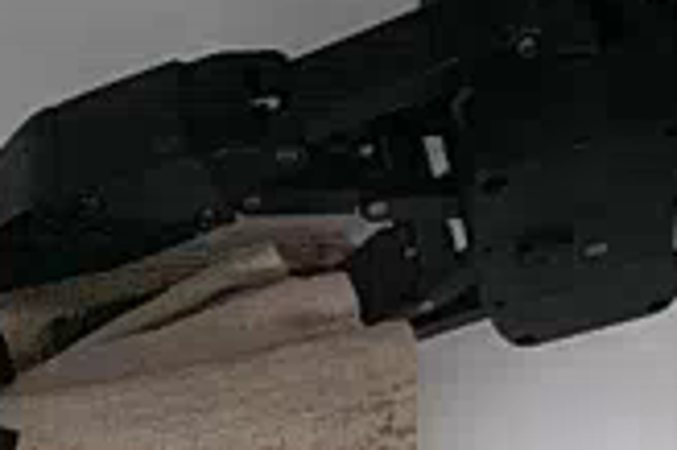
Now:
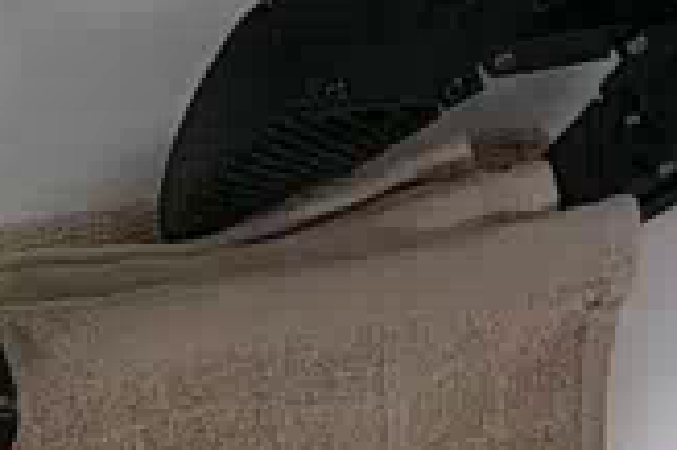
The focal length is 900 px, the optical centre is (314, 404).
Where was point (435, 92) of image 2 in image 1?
[191, 218]
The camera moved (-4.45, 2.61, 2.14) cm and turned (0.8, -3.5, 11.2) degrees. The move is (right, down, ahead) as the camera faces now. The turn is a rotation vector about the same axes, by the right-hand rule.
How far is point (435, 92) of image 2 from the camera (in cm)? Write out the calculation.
Match in image 1: (191, 218)
Lens distortion: small
Without the rotation = (191, 218) rotated by (-0.8, 3.5, -11.2) degrees = (214, 254)
Disparity in x = 214 − 435 = -221 px
Pixels from centre = 214 − 314 = -100 px
Depth = (focal length × move right − pixels from centre × move ahead) / disparity = (900 × (-4.45) − (-100) × 2.14) / (-221) = (-4005 − (-214)) / (-221) = -3791 / (-221) = 17.2 cm
